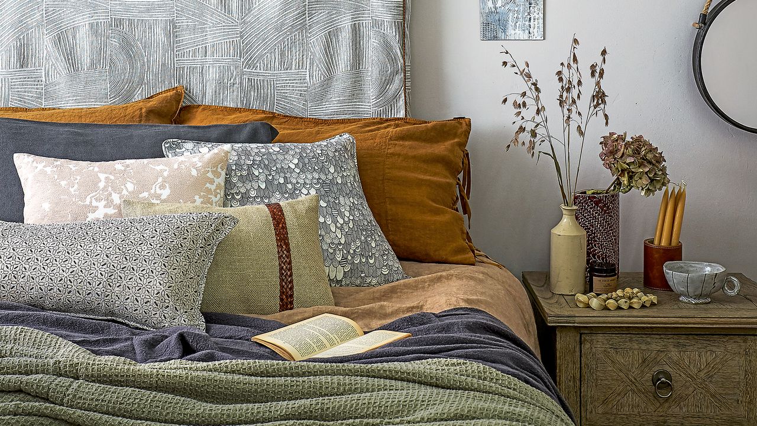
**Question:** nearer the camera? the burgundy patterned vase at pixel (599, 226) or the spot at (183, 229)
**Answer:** the spot at (183, 229)

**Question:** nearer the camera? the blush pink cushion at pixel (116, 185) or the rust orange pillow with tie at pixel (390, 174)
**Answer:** the blush pink cushion

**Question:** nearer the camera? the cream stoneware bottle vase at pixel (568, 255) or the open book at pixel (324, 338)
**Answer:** the open book

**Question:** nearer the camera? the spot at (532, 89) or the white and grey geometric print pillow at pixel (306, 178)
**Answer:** the white and grey geometric print pillow at pixel (306, 178)

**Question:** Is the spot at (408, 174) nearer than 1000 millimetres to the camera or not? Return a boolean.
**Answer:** false

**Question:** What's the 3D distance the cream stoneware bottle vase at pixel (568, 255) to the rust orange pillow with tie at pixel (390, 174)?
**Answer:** approx. 478 millimetres

